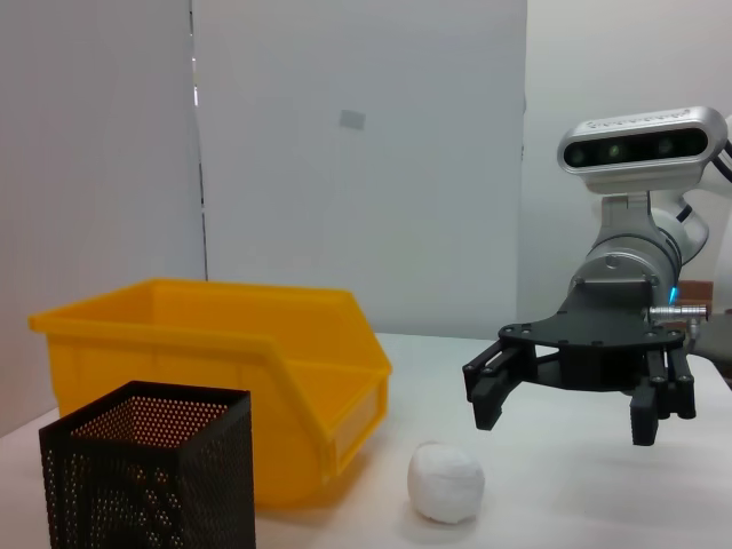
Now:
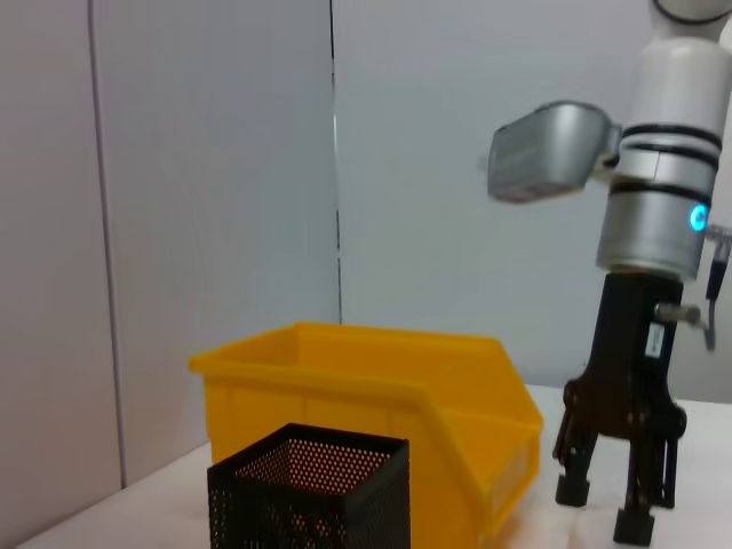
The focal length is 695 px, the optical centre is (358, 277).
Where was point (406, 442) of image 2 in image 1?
[248, 393]
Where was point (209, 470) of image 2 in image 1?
[41, 431]
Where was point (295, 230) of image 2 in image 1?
[153, 183]
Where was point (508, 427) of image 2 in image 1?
[359, 374]
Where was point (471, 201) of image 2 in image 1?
[334, 156]
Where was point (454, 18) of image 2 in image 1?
out of view
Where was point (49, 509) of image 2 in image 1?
out of view
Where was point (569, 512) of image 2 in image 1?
[410, 448]
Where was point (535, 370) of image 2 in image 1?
[396, 318]
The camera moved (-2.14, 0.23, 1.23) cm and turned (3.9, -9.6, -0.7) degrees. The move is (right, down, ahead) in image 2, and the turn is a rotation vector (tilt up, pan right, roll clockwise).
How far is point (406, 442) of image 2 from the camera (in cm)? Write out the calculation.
Same point in image 1: (248, 393)
Lens distortion: small
With the camera's turn undone = (248, 393) rotated by (-3.9, 9.6, 0.7) degrees = (363, 440)
Shift in x = 363 - 406 = -43 px
Pixels from centre = 363 - 358 = 5 px
Depth = (focal length · move right - pixels from centre · move ahead) / shift = (695 · (-2.14) - 5 · 1.23) / (-43) = (-1487.3 - 6.15) / (-43) = -1493.45 / (-43) = 34.7 cm
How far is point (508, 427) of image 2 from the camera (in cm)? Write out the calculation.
Same point in image 1: (359, 374)
Lens distortion: small
With the camera's turn undone = (359, 374) rotated by (-3.9, 9.6, 0.7) degrees = (476, 425)
Shift in x = 476 - 508 = -32 px
Pixels from centre = 476 - 358 = 118 px
Depth = (focal length · move right - pixels from centre · move ahead) / shift = (695 · (-2.14) - 118 · 1.23) / (-32) = (-1487.3 - 145.14) / (-32) = -1632.44 / (-32) = 51.0 cm
